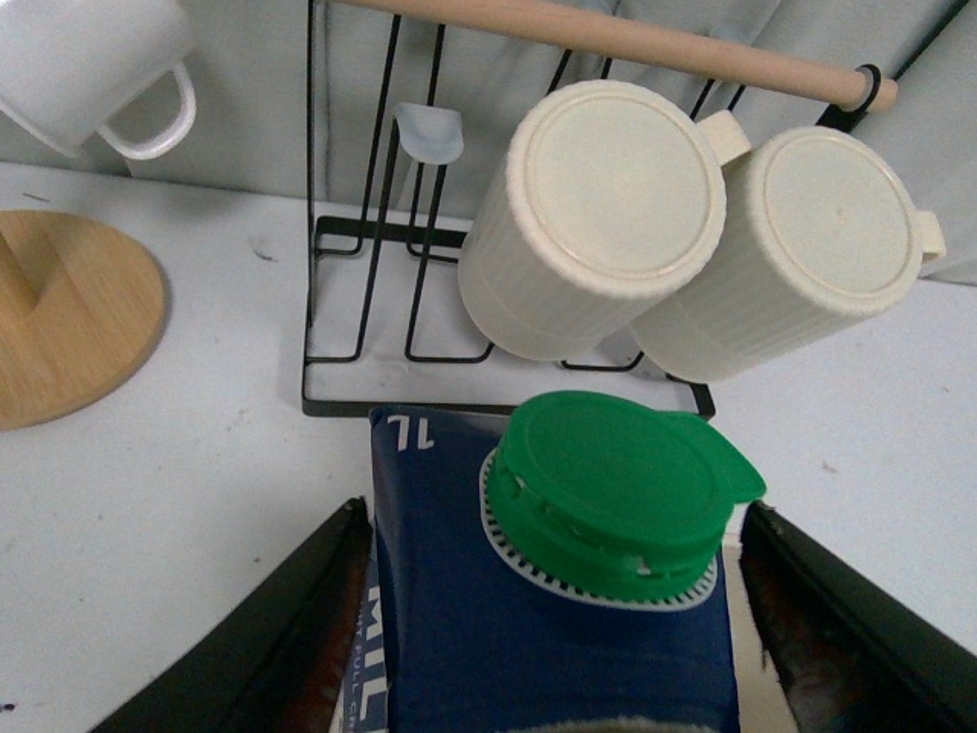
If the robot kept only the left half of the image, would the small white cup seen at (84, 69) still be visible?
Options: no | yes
yes
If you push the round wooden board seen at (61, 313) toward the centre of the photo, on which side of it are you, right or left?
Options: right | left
left
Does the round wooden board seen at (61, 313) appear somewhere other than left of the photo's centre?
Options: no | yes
no
